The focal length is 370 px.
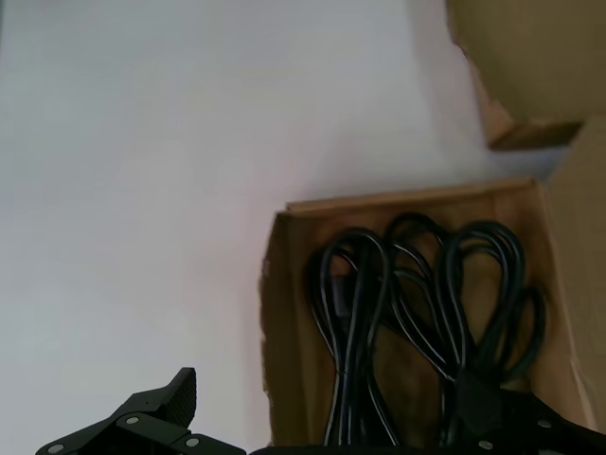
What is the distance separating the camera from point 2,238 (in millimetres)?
297

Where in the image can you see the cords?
[416,313]

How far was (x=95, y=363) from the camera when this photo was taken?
0.282 metres

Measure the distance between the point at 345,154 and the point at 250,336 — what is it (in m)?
0.167

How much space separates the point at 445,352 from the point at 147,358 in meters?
0.223

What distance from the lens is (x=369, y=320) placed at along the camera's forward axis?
261 millimetres

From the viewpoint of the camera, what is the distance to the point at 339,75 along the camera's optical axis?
0.326 meters

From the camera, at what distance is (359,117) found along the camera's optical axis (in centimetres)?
32.0

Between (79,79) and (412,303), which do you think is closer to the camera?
(412,303)

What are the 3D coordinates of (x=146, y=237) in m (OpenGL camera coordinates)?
(-0.128, -0.007, -0.299)

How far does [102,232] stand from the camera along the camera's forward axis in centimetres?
29.9

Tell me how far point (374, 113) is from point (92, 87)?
246 millimetres

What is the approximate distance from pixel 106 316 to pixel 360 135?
0.253 metres

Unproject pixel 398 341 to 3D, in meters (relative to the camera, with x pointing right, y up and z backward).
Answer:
(0.074, -0.089, -0.292)

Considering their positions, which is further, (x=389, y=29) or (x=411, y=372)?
(x=389, y=29)

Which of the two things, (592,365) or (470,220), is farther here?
(470,220)

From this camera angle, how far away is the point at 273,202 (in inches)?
12.02

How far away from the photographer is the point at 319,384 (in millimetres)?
287
